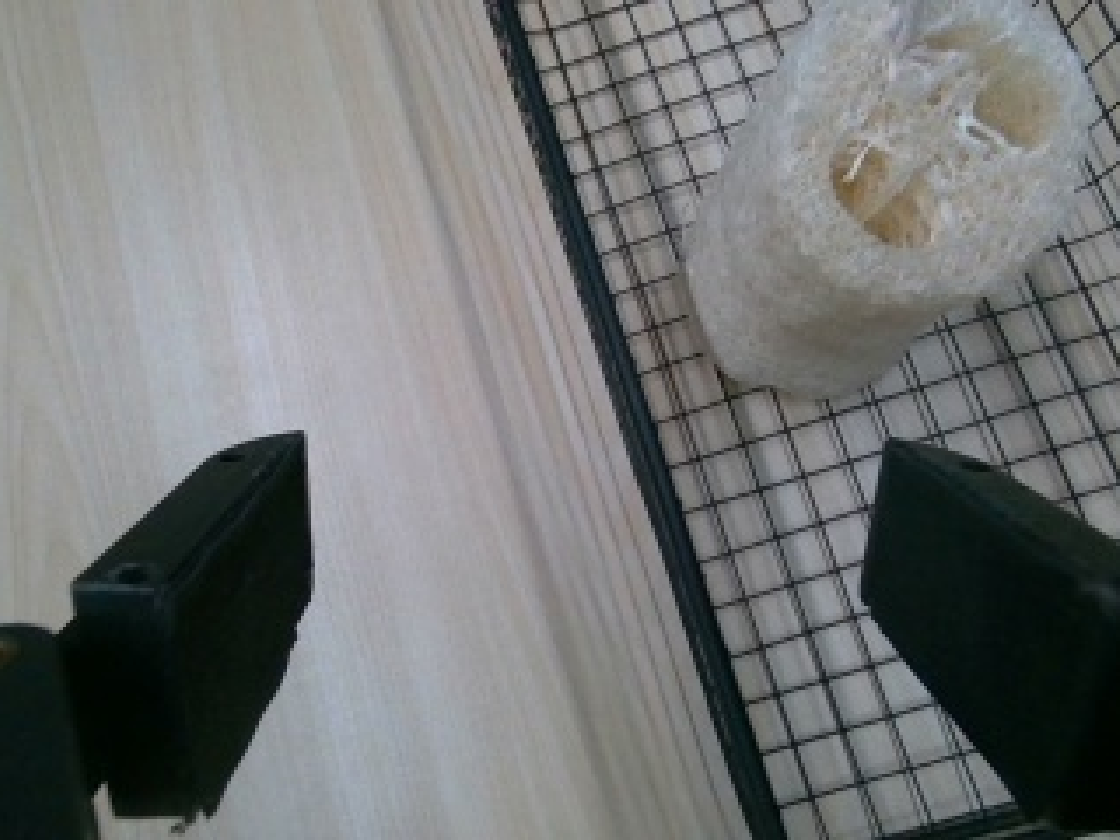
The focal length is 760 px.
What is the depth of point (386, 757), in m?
0.209
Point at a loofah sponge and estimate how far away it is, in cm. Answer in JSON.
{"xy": [887, 201], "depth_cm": 14.3}
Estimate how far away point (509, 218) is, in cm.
23.3
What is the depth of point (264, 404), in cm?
23.1
